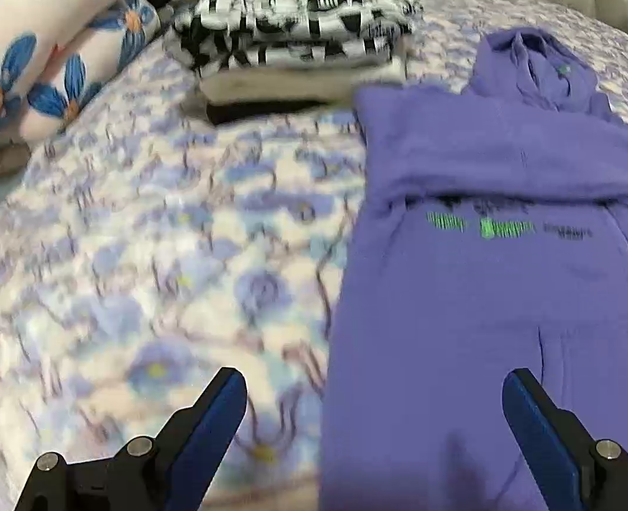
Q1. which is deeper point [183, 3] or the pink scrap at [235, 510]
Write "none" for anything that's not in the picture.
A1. none

Q2. Which has more distance from the camera: the purple hoodie at [538, 301] or point [428, 198]? Write "none" for anything that's not in the picture.
A2. Of the two, point [428, 198] and the purple hoodie at [538, 301], the farther is point [428, 198].

Q3. Depth reading at the purple floral blanket at [137, 254] in cm? A rough figure will do. Write "none" for anything that's not in the picture.
A3. The purple floral blanket at [137, 254] appears at a camera distance of 29 cm.

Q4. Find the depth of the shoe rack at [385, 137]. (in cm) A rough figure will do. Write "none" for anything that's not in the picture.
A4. none

Q5. Which has the larger depth value, point [180, 269] or point [164, 457]?
A5. Of the two, point [180, 269] and point [164, 457], the farther is point [180, 269].

